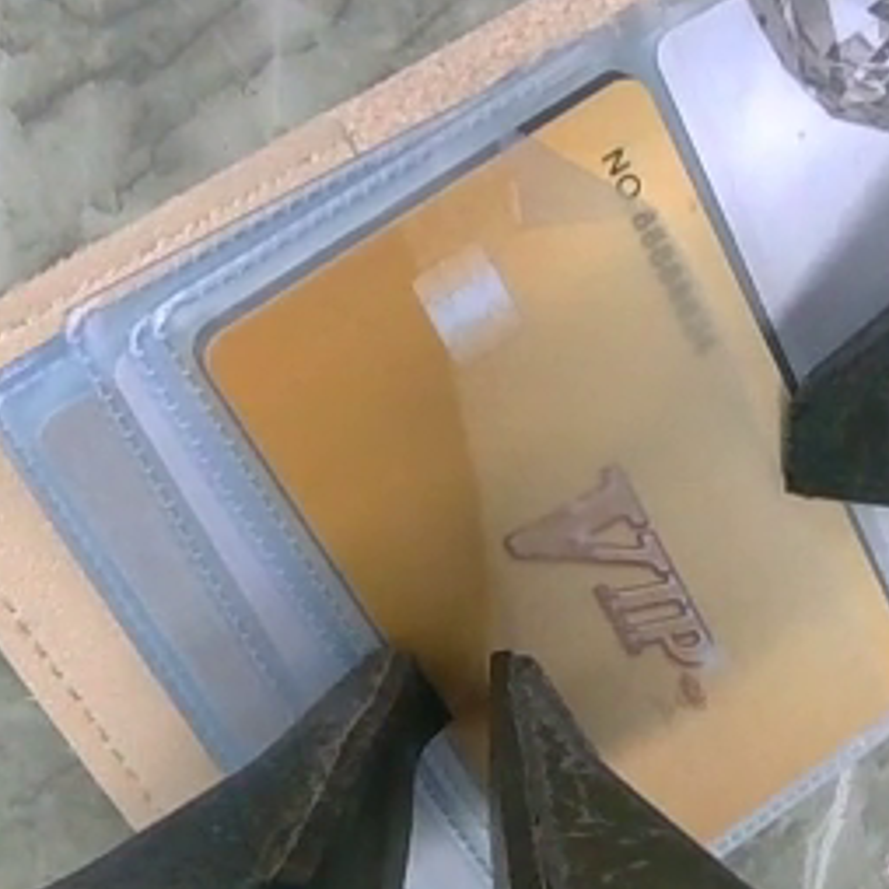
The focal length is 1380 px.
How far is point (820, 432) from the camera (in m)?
0.154
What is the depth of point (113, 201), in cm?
14.1
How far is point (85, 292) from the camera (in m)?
0.142
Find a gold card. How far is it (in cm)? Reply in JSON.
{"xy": [512, 407], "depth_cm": 14.7}
